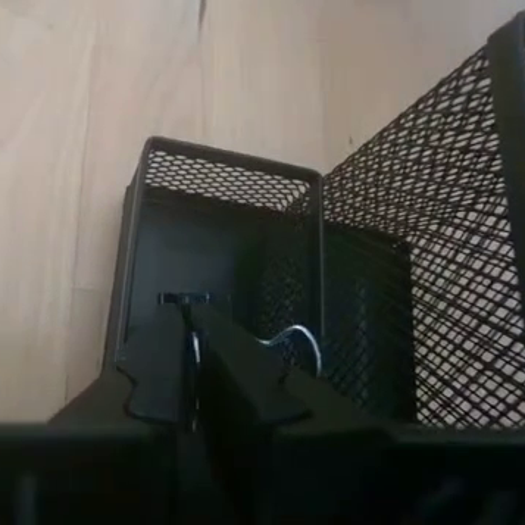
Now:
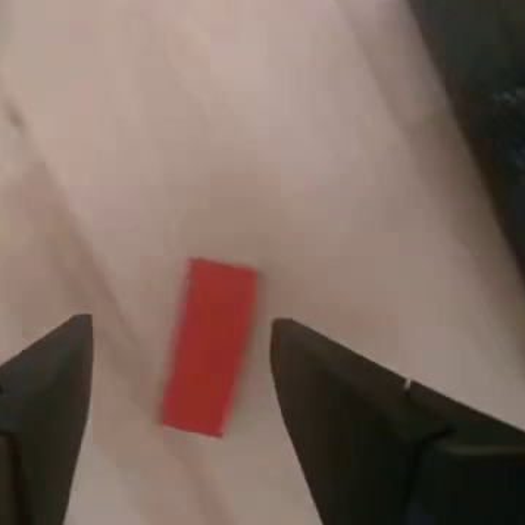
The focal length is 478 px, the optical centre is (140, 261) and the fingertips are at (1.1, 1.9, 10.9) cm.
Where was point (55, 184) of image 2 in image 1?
out of view
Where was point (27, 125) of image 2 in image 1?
out of view
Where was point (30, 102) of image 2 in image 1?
out of view
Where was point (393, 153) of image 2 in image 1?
[53, 304]
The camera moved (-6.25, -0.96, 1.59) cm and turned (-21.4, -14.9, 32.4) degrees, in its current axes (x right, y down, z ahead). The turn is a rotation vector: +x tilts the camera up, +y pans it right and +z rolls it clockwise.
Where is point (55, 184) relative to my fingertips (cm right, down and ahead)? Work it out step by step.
Same point in image 1: out of view, so can't triangulate
Depth by eye ≈ 14.0 cm
Right of the camera = (x − centre x) × depth ÷ focal length = (55 − 140) × 14.0 ÷ 478 = -2.5 cm
Down from the camera = (y − centre y) × depth ÷ focal length = (184 − 261) × 14.0 ÷ 478 = -2.3 cm
From the fingertips = (right, down, depth) − fingertips = (-2.5, -2.3, 14.0) − (1.1, 1.9, 10.9) = (-3.6, -4.2, 3.1) cm
If I closed now, would that point be between the fingertips? no
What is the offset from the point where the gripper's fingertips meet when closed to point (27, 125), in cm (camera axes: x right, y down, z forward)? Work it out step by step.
Same point in image 1: out of view, so can't triangulate
Depth by eye ≈ 13.9 cm
Right of the camera = (x − centre x) × depth ÷ focal length = (27 − 140) × 13.9 ÷ 478 = -3.3 cm
Down from the camera = (y − centre y) × depth ÷ focal length = (125 − 261) × 13.9 ÷ 478 = -4.0 cm
From the fingertips = (right, down, depth) − fingertips = (-3.3, -4.0, 13.9) − (1.1, 1.9, 10.9) = (-4.4, -5.9, 3.0) cm
If I closed now, would that point be between the fingertips? no
